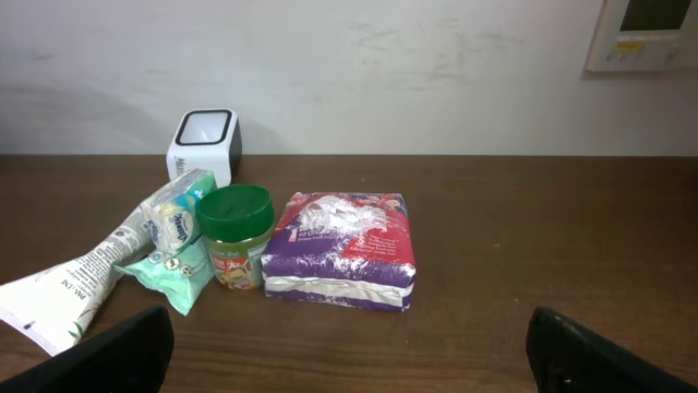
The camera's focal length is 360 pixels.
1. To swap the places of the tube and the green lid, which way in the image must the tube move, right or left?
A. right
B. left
A
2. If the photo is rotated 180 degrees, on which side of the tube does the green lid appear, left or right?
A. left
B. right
A
